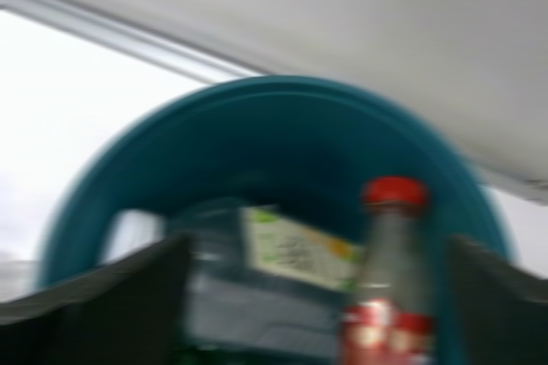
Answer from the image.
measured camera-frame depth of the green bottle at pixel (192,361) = 0.30 metres.
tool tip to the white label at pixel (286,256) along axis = 0.06 metres.
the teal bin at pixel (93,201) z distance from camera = 0.24 metres.
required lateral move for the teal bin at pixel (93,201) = Left.
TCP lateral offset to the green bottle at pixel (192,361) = Left by 0.09 metres.
